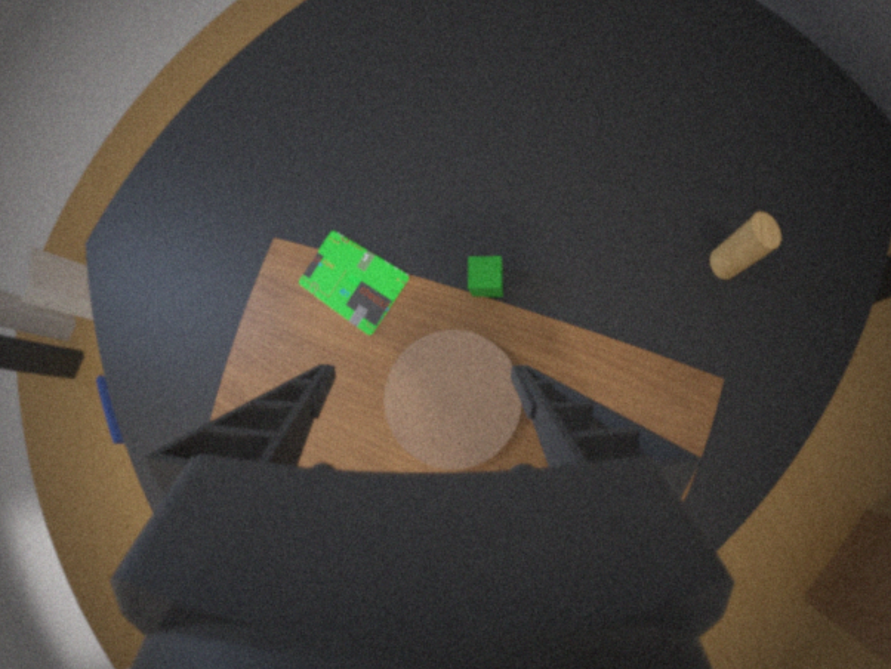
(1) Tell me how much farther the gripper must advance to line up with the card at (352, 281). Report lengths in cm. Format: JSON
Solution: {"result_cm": 16.2}
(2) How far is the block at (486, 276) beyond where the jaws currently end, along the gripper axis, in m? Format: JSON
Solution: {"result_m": 0.115}
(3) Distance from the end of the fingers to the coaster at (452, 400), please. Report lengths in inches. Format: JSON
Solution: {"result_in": 4.7}
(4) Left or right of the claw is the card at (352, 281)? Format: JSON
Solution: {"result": "left"}
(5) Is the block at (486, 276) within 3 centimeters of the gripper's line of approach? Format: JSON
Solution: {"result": false}
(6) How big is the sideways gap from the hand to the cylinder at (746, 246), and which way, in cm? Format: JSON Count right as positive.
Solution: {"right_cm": 20.5}
